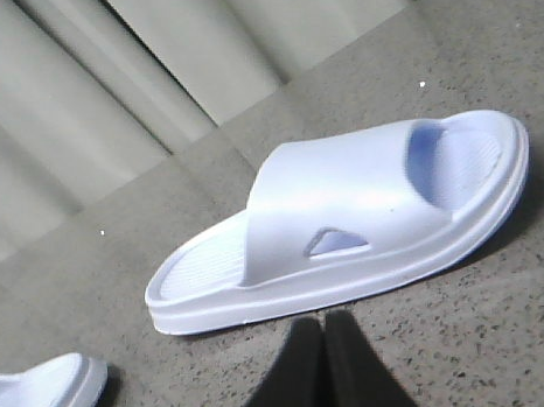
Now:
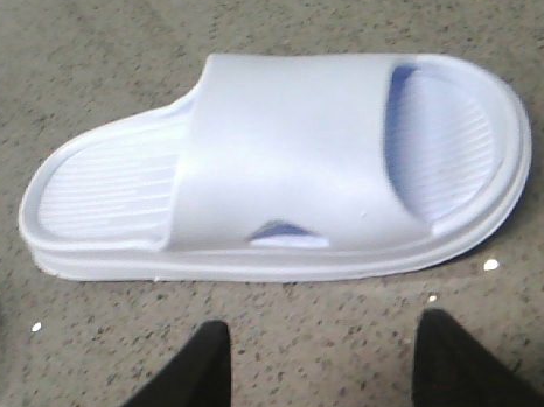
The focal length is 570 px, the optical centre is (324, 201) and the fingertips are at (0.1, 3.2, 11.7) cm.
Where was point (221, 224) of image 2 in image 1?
[284, 241]
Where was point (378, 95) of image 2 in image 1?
[403, 138]
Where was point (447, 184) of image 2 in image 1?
[469, 192]
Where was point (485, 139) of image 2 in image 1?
[493, 149]
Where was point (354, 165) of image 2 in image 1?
[381, 180]
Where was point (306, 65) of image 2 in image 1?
[345, 137]
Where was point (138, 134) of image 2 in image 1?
[236, 229]
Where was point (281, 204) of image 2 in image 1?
[327, 214]
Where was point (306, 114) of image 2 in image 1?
[345, 157]
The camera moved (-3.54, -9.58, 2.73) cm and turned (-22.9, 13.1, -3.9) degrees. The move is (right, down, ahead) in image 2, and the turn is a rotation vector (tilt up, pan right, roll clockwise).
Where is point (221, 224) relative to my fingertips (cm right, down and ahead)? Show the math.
Same point in image 1: (284, 241)
Lens distortion: small
With the camera's turn undone = (284, 241) rotated by (22.9, -13.1, 3.9) degrees = (146, -7)
Shift in y = -7 - 224 = -231 px
Pixels from centre = -7 - 201 = -208 px
Depth = (focal length * move down - pixels from centre * move ahead) / shift = (570 * (-9.58) - (-208) * 2.73) / (-231) = (-5460.6 - (-567.84)) / (-231) = -4892.76 / (-231) = 21.2 cm
Right of the camera = (x - centre x) * depth / focal length = (221 - 324) * 21.2 / 570 = -3.8 cm
Down from the camera = (y - centre y) * depth / focal length = (224 - 201) * 21.2 / 570 = 0.9 cm
From the fingertips = (right, down, depth) - fingertips = (-3.8, 0.9, 21.2) - (0.1, 3.2, 11.7) = (-3.9, -2.3, 9.5) cm
Between the fingers? no
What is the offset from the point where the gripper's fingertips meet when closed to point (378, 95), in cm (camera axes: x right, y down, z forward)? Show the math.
Same point in image 1: (403, 138)
Lens distortion: small
With the camera's turn undone = (403, 138) rotated by (22.9, -13.1, 3.9) degrees = (285, -115)
Shift in y = -115 - 95 = -210 px
Pixels from centre = -115 - 201 = -316 px
Depth = (focal length * move down - pixels from centre * move ahead) / shift = (570 * (-9.58) - (-316) * 2.73) / (-210) = (-5460.6 - (-862.68)) / (-210) = -4597.92 / (-210) = 21.9 cm
Right of the camera = (x - centre x) * depth / focal length = (378 - 324) * 21.9 / 570 = 2.1 cm
Down from the camera = (y - centre y) * depth / focal length = (95 - 201) * 21.9 / 570 = -4.1 cm
From the fingertips = (right, down, depth) - fingertips = (2.1, -4.1, 21.9) - (0.1, 3.2, 11.7) = (2.0, -7.3, 10.2) cm
Between the fingers? no
